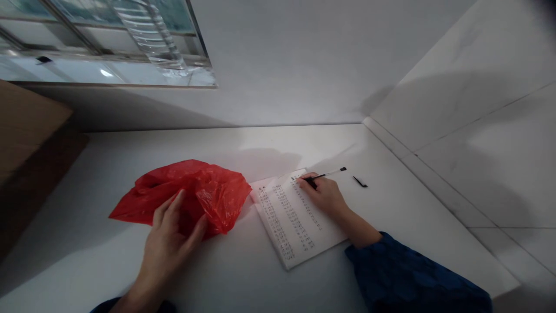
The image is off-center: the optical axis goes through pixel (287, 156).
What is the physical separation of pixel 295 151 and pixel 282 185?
0.498 ft

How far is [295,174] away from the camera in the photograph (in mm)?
356

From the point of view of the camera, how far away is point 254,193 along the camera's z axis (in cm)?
30.8

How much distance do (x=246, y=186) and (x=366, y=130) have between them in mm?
549

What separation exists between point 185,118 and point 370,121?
0.64 metres

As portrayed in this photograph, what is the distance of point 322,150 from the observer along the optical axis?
437 mm

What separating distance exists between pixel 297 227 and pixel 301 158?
0.735ft

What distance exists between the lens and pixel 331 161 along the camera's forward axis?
0.41m

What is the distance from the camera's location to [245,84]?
13.05 inches

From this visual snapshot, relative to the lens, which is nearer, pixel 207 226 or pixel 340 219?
pixel 207 226

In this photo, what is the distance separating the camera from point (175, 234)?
0.20 m

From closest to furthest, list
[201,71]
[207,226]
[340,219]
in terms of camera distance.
[207,226] → [340,219] → [201,71]

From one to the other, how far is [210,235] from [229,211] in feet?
0.29

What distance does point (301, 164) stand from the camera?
1.265 ft

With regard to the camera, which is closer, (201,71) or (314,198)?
(314,198)

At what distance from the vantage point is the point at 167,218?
210mm

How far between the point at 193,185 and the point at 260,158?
0.574 ft

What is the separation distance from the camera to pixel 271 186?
32.4 centimetres

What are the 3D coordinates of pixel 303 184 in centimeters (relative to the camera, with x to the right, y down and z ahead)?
(3.7, 8.3, 30.9)

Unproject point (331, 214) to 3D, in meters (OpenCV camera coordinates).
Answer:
(0.088, 0.153, 0.272)

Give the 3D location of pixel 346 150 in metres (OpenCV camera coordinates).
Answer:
(0.198, -0.026, 0.452)

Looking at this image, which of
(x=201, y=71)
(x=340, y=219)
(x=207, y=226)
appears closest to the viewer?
(x=207, y=226)
